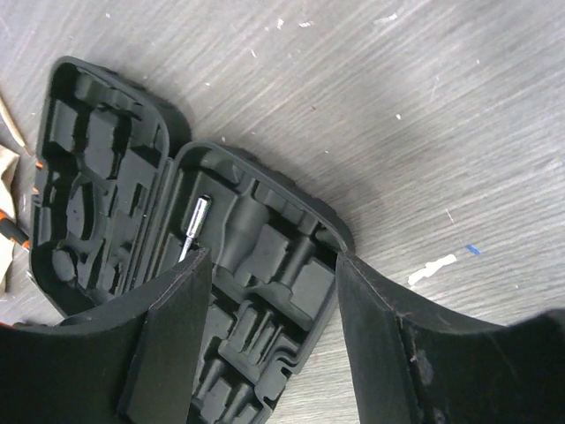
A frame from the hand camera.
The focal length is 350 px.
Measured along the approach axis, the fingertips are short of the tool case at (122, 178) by 120 mm.
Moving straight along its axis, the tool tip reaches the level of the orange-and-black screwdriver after 160 mm.
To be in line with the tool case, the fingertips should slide 123 mm to the left.
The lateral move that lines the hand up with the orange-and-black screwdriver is 311 mm to the left.
